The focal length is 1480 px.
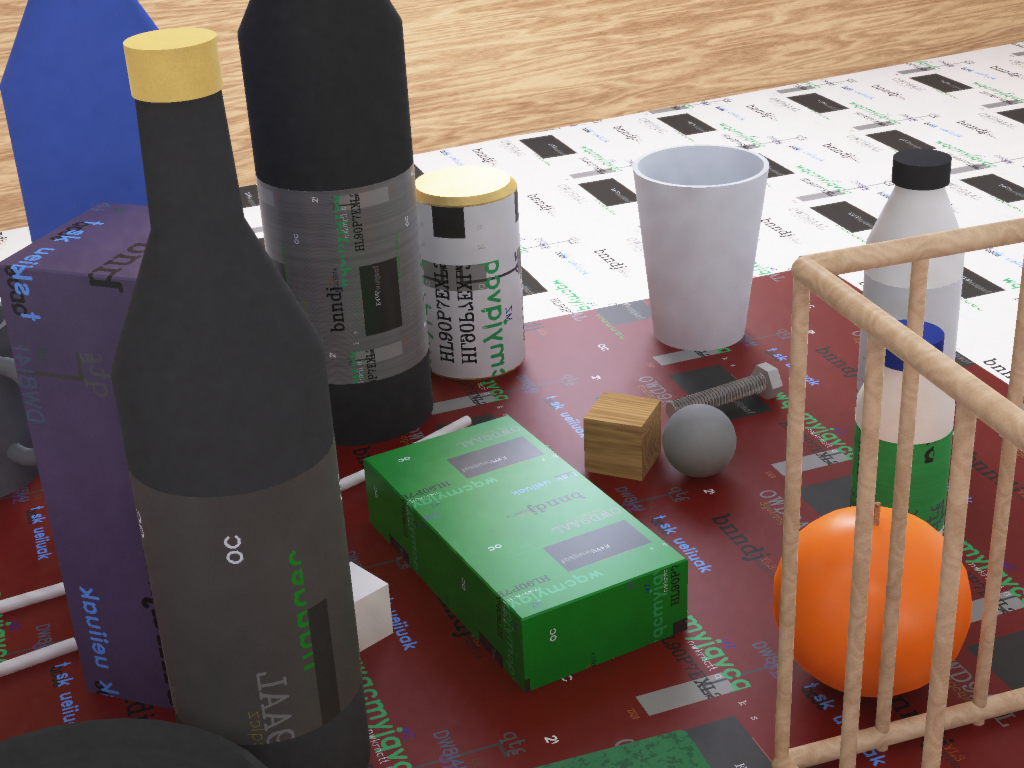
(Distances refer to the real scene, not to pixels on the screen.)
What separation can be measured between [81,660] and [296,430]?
206 millimetres

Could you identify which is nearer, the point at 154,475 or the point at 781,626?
the point at 154,475

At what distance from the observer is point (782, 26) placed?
3.645 meters

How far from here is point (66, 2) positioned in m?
0.682

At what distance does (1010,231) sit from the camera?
1.676 ft

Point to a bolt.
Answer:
(734, 390)

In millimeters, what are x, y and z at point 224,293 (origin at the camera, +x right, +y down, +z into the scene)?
(-97, -31, 498)

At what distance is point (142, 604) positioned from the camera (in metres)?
0.624

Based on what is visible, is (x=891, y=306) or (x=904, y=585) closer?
(x=904, y=585)

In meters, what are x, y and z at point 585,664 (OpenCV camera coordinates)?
(0.033, 0.125, 0.657)

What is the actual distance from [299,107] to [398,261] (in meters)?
0.104

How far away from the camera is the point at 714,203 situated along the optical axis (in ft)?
2.921

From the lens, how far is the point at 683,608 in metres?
0.675

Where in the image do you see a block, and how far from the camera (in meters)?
(622, 435), 0.797 meters

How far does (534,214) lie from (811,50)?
3.731ft

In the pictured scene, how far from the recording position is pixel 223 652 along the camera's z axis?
0.545 meters

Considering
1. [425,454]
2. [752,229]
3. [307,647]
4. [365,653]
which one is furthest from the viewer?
[752,229]

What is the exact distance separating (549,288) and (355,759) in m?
2.061

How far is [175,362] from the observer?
49.9 cm
